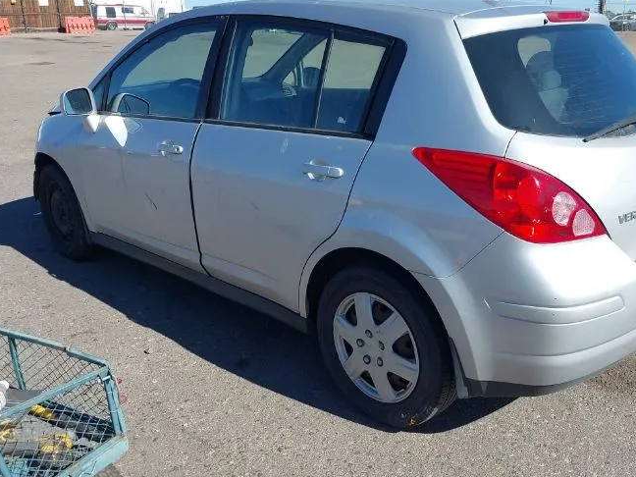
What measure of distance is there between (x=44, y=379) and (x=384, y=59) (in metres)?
2.26

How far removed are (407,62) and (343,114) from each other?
1.29 ft

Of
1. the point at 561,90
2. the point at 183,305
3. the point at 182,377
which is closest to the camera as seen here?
the point at 561,90

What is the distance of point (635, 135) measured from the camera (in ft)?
9.02

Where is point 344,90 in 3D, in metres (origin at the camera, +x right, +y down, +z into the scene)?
(0.12, -0.66, 3.06)

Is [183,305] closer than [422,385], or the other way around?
[422,385]

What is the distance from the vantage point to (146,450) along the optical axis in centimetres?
298

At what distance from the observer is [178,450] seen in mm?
2973

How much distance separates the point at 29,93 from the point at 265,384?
1382 cm

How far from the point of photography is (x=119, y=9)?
5559 centimetres

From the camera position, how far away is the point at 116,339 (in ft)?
13.0

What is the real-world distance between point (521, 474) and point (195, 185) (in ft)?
6.88

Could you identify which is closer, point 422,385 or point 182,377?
point 422,385

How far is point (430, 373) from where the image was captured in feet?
9.15

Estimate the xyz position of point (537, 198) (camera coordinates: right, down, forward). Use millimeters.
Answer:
(783, -142, 2421)

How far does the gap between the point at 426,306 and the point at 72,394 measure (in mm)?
1621

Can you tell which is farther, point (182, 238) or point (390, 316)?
point (182, 238)

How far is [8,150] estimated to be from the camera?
9.18 m

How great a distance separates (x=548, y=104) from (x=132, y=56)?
2.75 meters

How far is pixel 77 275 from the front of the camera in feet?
16.1

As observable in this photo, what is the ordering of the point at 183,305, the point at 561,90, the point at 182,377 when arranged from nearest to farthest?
the point at 561,90 → the point at 182,377 → the point at 183,305

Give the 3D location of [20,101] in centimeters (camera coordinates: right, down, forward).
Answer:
(-595, -274, 1394)

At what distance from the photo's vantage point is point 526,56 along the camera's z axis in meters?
2.79
